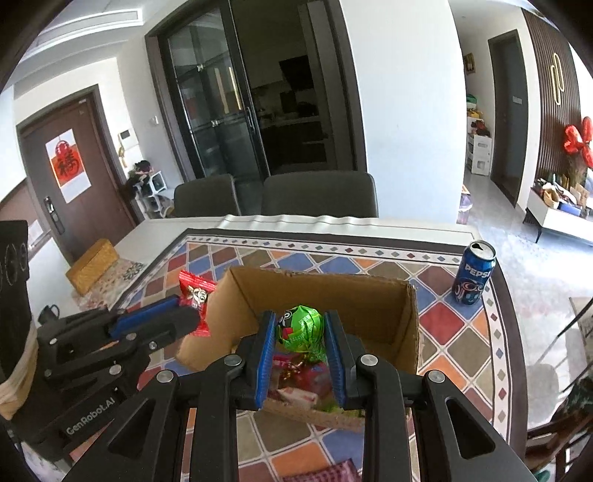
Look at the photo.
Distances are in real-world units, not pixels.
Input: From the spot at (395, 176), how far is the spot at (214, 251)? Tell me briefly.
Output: About 42.6 inches.
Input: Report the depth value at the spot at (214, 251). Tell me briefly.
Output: About 24.6 inches from the camera.
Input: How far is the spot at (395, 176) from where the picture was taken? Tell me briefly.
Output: 47.1 inches, roughly.
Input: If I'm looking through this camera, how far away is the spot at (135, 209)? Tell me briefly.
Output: Looks like 73.3 inches.
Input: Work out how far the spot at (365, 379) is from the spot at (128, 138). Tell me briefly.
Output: ~101.3 inches
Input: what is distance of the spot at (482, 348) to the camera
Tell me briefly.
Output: Looks like 10.2 inches.
